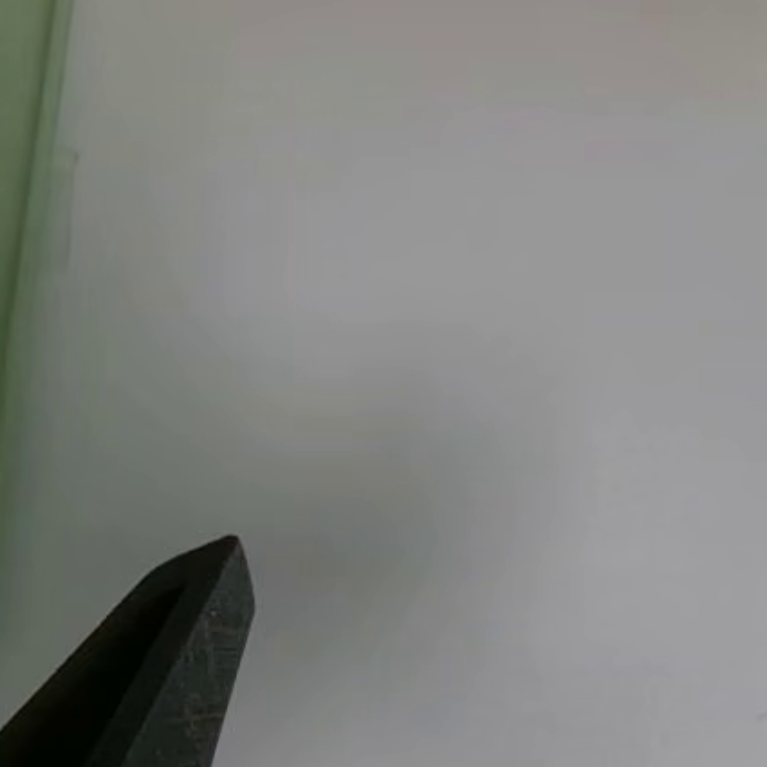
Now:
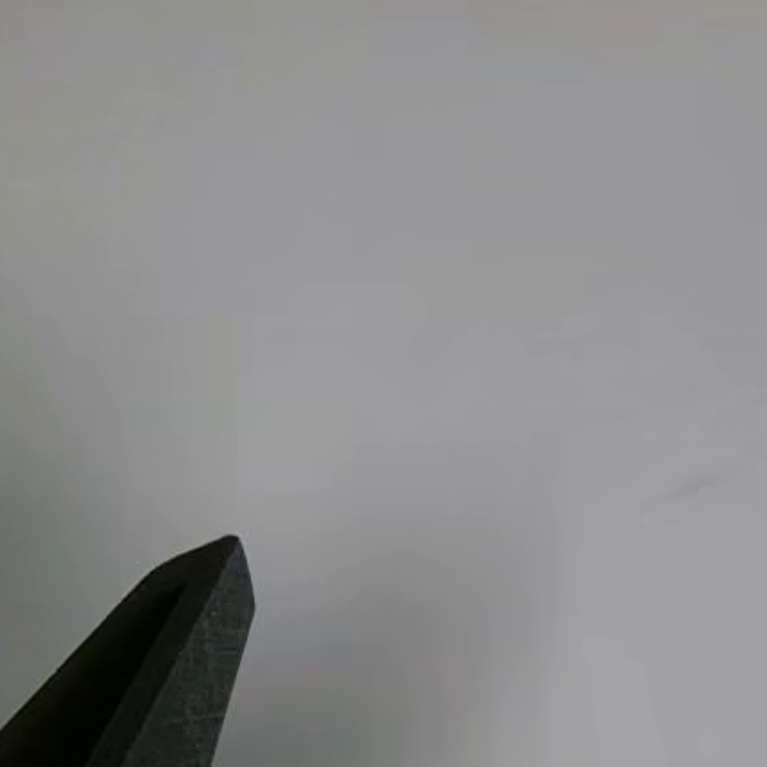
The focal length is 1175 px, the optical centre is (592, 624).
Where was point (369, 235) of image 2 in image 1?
[492, 420]
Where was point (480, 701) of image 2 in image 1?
out of view
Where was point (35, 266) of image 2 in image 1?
[155, 437]
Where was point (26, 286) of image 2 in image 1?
[145, 458]
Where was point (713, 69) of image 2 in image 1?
out of view
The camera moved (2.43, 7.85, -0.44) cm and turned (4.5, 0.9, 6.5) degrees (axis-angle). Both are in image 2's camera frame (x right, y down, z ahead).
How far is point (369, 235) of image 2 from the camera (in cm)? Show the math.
In image 1: (492, 420)
Lens distortion: small
Corrected for the turn = (492, 420) rotated by (-4.5, -0.9, -6.5) degrees = (457, 527)
Parallax in y = 527 − 235 = 292 px
Pixels from centre = 527 − 624 = -97 px
Depth = (focal length × move down − pixels from centre × move ahead) ÷ parallax = (1175 × 7.85 − (-97) × (-0.44)) ÷ 292 = (9223.75 − 42.68) ÷ 292 = 9181.07 ÷ 292 = 31.4 cm
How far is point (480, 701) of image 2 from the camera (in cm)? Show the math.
In image 1: out of view, so can't triangulate
Depth by eye ≈ 29.4 cm
